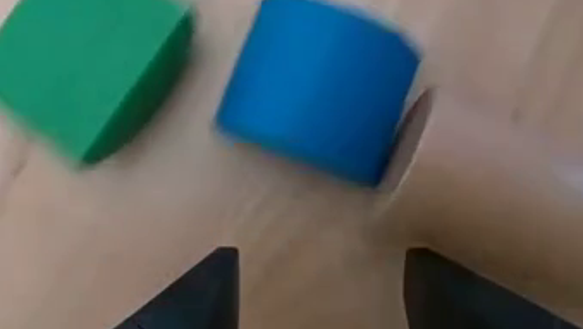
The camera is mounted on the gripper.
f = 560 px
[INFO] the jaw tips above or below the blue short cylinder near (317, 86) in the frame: below
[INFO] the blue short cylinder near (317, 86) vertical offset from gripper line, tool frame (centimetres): up 4
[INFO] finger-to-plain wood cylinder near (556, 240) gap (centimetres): 4
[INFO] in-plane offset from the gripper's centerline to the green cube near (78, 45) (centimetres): left 5, up 4
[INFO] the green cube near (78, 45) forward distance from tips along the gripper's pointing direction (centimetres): 1
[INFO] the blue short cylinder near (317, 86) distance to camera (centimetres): 10
